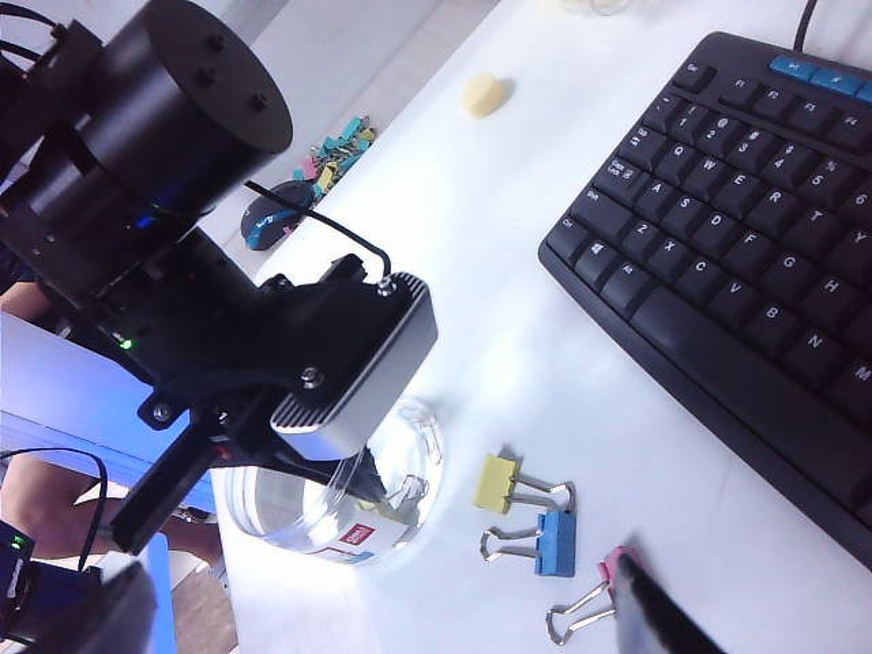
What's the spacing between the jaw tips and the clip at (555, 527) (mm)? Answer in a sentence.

The gap between the jaw tips and the clip at (555, 527) is about 189 mm.

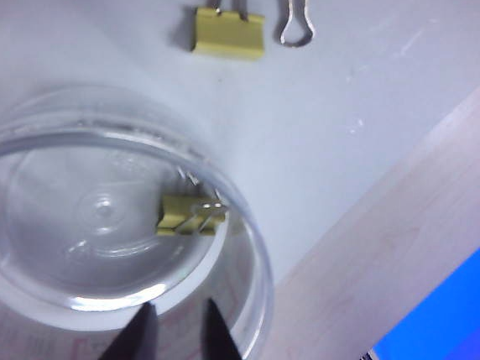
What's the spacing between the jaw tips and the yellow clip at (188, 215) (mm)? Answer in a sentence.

The gap between the jaw tips and the yellow clip at (188, 215) is about 59 mm.

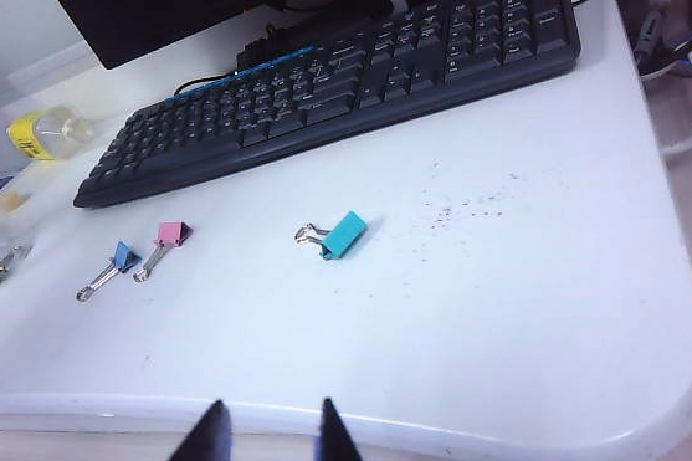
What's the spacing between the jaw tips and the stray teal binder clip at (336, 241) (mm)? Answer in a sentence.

The gap between the jaw tips and the stray teal binder clip at (336, 241) is about 199 mm.

